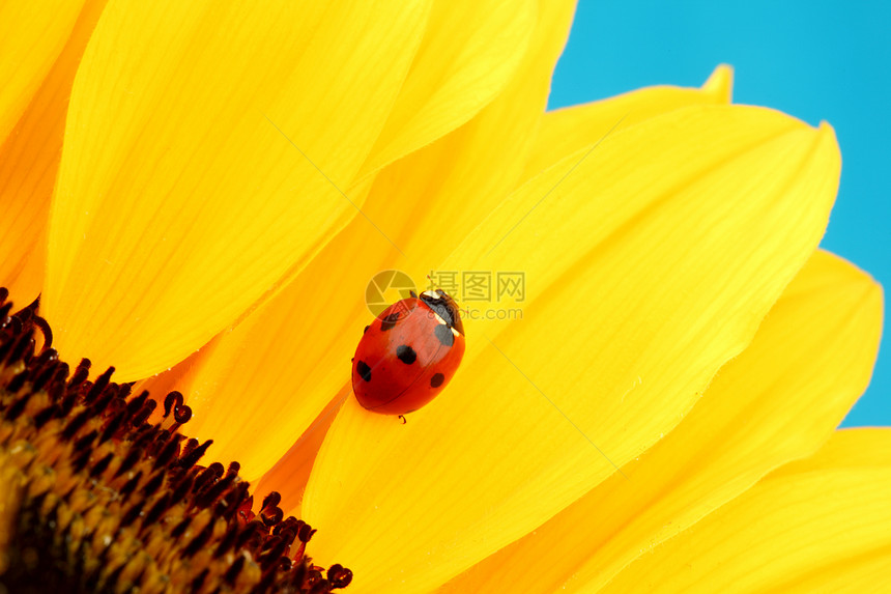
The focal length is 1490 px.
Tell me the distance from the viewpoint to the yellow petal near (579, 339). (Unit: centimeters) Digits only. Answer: 7.6
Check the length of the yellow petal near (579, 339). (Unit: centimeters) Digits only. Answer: 3.2
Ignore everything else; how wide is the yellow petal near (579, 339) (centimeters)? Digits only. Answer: 1.4
